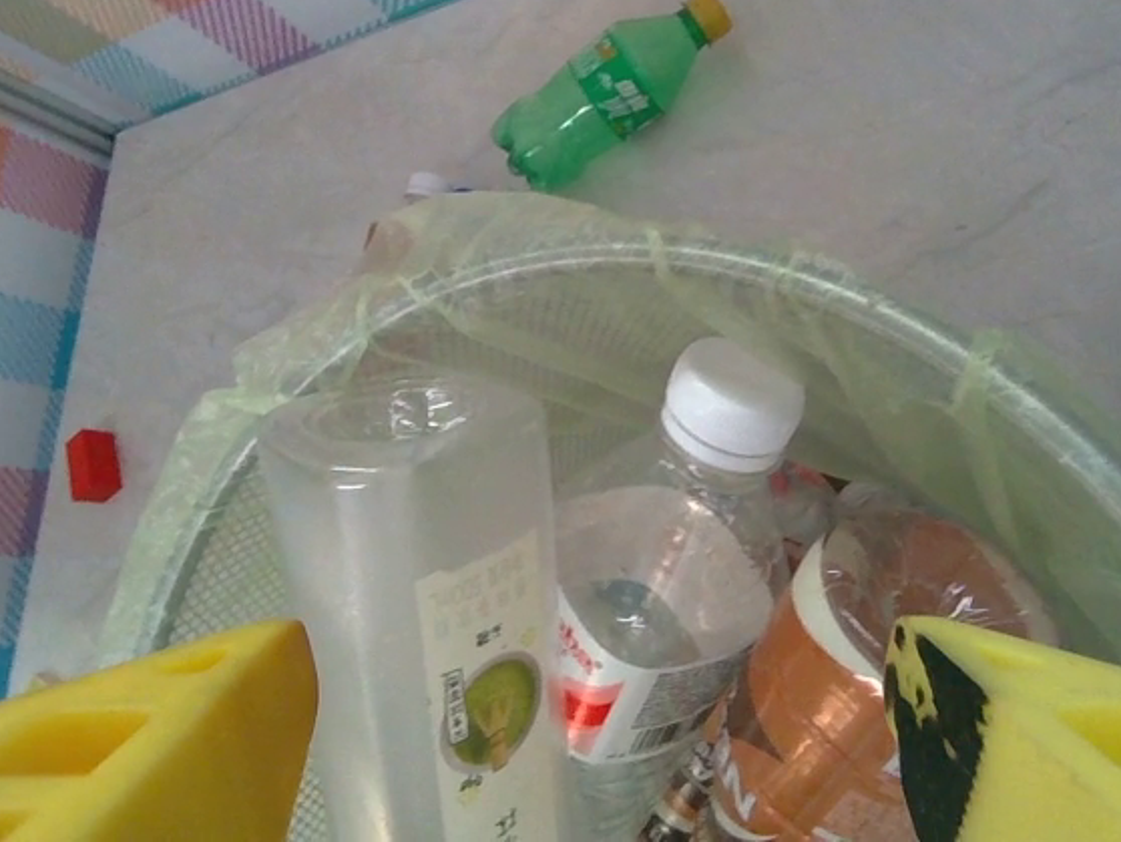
Plotting raw top-origin pixel (x, y) centers on a standard y-up chart, which point sits nearer the chart's bottom, the green bottle near (x=619, y=83) or the white cap near (x=730, y=410)? Answer: The green bottle.
Lit by the same flash from equal distance, which of the green bottle near (x=619, y=83) or the white cap near (x=730, y=410) would block more of the light? Answer: The green bottle.
Does `assert z(the green bottle near (x=619, y=83)) >= z(the white cap near (x=730, y=410))` pass, with z the distance along the camera's optical axis? Answer: Yes.
Claim one: the green bottle near (x=619, y=83) is bigger than the white cap near (x=730, y=410). Claim two: the white cap near (x=730, y=410) is bigger than the green bottle near (x=619, y=83). Which claim is false, claim one or claim two? Answer: Claim two.
If the two were slid sideways, each keeping its distance from the camera, until they overlapped in the picture, which of the green bottle near (x=619, y=83) or the white cap near (x=730, y=410) would be on top? Answer: The white cap.
